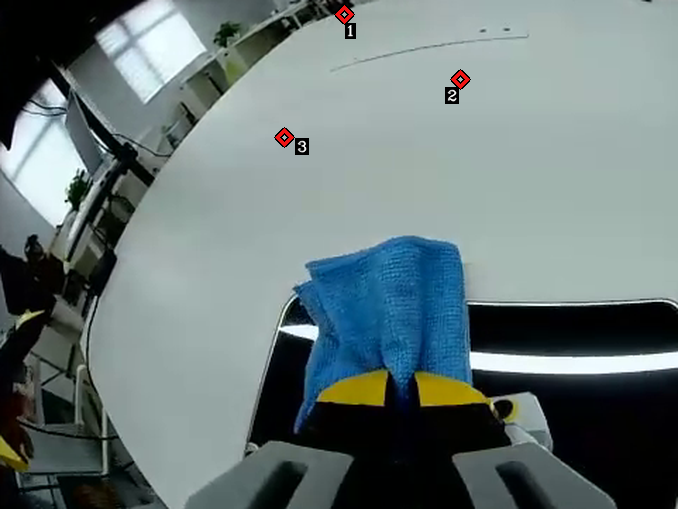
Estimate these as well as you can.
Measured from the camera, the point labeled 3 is 33 centimetres away.
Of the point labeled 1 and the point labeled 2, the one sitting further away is the point labeled 1.
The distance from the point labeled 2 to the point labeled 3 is 21 centimetres.
